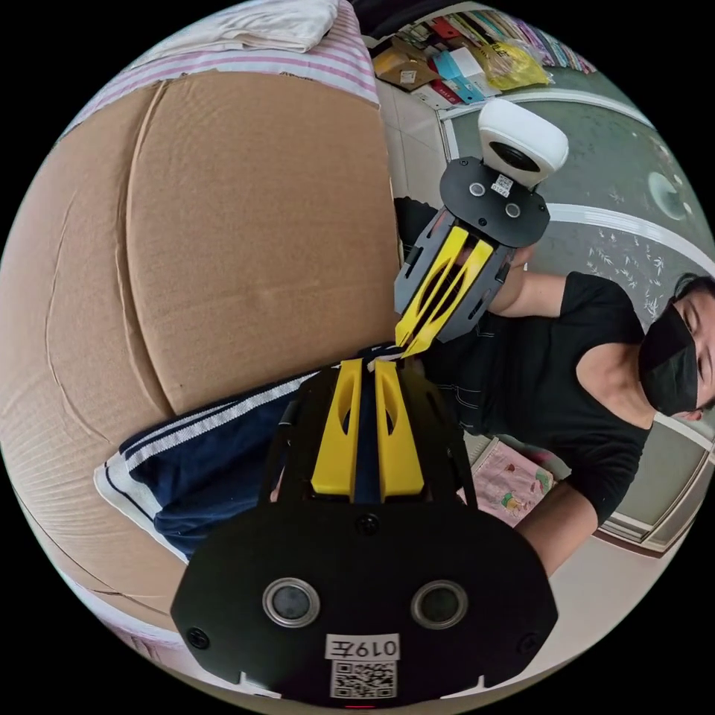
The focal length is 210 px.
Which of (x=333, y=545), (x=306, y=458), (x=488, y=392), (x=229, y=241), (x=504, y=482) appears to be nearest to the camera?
(x=333, y=545)

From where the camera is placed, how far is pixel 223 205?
0.134 m

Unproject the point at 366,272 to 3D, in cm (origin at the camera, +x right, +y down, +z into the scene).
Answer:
(0.6, -11.5, 24.9)

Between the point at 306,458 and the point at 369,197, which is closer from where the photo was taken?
the point at 306,458

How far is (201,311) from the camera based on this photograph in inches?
6.11

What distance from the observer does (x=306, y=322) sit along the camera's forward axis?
222 mm

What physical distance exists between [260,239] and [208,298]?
0.074 metres

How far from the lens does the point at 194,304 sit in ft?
0.489

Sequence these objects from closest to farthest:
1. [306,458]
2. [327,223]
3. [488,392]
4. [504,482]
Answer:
1. [306,458]
2. [327,223]
3. [488,392]
4. [504,482]

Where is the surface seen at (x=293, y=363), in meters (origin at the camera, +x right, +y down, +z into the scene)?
(-0.075, 0.000, 0.226)

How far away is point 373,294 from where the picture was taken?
266 mm

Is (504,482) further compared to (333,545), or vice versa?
(504,482)

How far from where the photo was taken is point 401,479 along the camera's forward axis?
2.55 inches

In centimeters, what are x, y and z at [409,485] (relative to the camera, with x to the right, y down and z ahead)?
(1.6, 4.1, 6.3)

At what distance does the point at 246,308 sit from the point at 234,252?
0.056 meters

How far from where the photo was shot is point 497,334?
52.2cm

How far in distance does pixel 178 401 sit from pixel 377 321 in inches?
10.11

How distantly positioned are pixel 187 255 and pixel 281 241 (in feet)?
0.304

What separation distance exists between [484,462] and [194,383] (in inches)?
75.00

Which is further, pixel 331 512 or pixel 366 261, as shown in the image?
pixel 366 261

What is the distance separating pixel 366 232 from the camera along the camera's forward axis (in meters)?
0.233

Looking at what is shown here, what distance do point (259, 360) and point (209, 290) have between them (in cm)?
8.5

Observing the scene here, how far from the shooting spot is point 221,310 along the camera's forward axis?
6.54 inches
